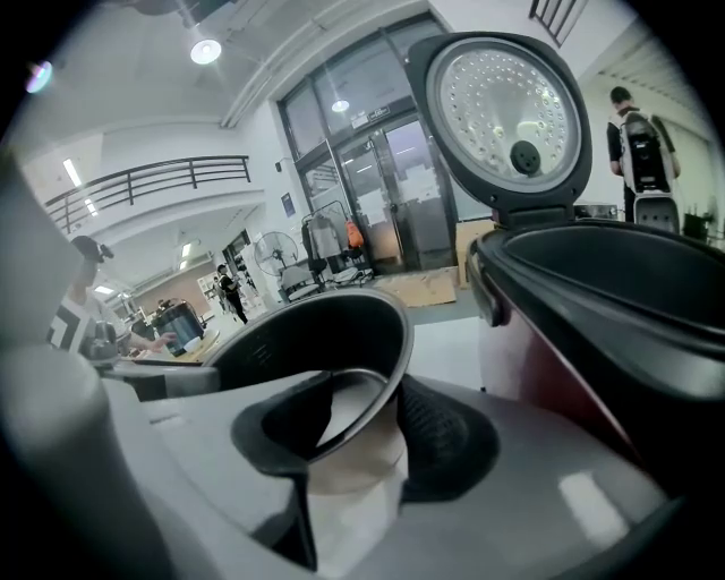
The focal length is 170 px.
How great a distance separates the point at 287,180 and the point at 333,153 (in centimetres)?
108.2

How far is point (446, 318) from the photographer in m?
1.49

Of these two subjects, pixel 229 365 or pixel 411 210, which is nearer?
pixel 229 365

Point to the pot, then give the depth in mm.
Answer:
[330, 334], 180 mm

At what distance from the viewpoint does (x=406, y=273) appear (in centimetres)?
288.6

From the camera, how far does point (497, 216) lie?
0.18 metres

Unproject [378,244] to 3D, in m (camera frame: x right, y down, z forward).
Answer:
(0.251, -0.846, 2.998)

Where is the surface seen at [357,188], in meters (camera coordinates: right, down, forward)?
(-0.130, -1.777, 2.695)

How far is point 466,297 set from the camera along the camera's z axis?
1.69m

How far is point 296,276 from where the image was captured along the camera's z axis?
7.874 ft

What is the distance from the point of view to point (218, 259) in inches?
198.74

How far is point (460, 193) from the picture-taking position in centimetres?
206.0

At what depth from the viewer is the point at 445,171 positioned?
6.548ft

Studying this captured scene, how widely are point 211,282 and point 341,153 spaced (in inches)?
231.58

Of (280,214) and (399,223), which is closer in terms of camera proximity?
(399,223)

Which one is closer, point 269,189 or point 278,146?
point 278,146

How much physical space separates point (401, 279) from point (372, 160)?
2.00 metres

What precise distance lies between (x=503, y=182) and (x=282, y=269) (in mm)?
3651
